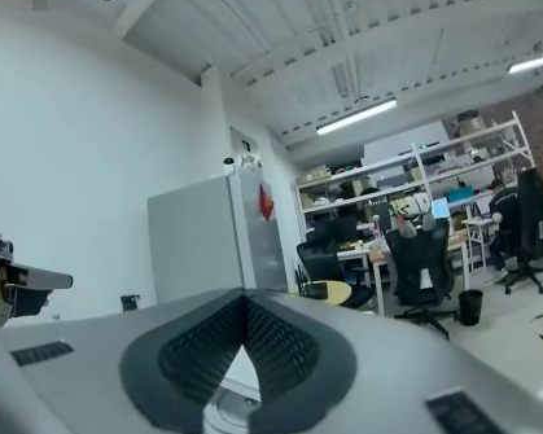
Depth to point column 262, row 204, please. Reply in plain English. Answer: Point column 262, row 204 sits 93 cm from the camera.
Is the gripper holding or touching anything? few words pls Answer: Nothing visible in its grip
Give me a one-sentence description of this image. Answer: A tilted wide-angle view of a white workshop or office, with gripper parts in the foreground, a tall grey cabinet-like unit, desks with black office chairs, and cluttered white shelving behind.
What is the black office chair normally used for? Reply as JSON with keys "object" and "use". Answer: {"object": "black office chair", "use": "sitting at a desk"}
